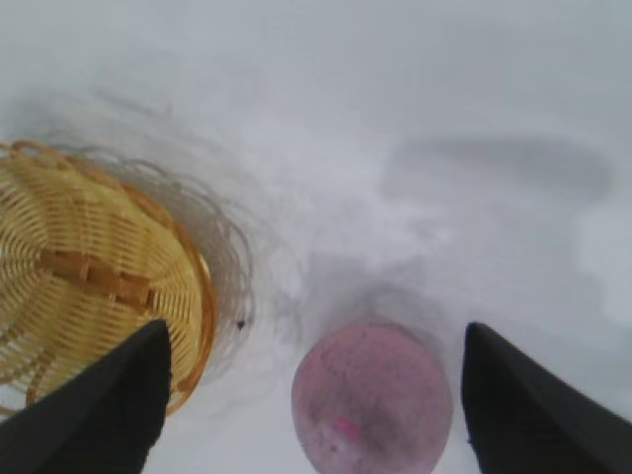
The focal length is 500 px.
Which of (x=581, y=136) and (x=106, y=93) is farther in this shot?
(x=106, y=93)

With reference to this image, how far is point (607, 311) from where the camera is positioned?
200 mm

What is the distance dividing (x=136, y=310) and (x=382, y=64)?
0.17 metres

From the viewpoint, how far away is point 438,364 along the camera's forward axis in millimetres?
216

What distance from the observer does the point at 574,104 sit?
20.1 cm

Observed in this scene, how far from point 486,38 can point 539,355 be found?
0.13 m

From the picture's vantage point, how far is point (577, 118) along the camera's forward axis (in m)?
0.20

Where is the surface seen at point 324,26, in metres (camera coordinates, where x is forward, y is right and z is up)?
(0.231, 0.002, 0.092)

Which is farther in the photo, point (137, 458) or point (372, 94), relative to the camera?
point (372, 94)

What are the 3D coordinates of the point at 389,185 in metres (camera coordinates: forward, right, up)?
(0.224, 0.031, 0.019)

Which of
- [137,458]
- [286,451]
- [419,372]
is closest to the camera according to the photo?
[137,458]

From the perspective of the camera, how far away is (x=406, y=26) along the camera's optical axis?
0.22m

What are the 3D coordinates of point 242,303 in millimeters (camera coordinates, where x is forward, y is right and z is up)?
(248, -38, -38)

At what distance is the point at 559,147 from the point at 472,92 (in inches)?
1.62

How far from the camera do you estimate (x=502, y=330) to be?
0.21 m

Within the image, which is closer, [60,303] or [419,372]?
[419,372]

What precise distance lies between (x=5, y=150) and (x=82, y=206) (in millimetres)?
42

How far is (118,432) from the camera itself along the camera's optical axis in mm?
85

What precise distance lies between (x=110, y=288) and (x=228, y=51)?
13.4 cm

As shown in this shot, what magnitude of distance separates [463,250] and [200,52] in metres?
0.16

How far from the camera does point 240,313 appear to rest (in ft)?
0.81

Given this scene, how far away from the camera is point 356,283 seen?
0.755 feet

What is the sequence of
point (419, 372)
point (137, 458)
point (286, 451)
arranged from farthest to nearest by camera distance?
point (286, 451)
point (419, 372)
point (137, 458)
